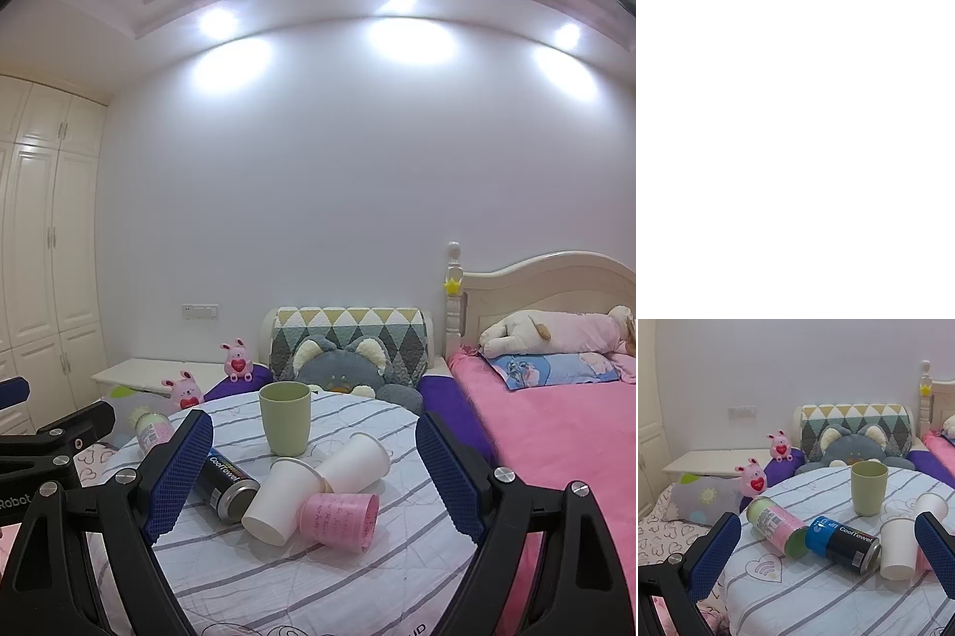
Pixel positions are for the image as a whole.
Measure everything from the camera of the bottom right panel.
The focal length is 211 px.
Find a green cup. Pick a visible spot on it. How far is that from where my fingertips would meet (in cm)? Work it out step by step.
Where the fingertips would meet: pixel (825, 507), depth ≈ 13.1 cm
Green cup: pixel (868, 493), depth ≈ 40.4 cm
Ahead = object depth - fingertip depth = 40.4 - 13.1 = 27.3 cm
Right of the fingertips ≈ 8.4 cm
Down from the fingertips ≈ 4.4 cm
Straight-line distance = sqrt(ahead^2 + right^2 + down^2) = sqrt(27.3^2 + 8.4^2 + 4.4^2) = 28.9 cm
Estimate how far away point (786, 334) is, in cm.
121.7
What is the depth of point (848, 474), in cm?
61.0
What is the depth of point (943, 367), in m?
1.182
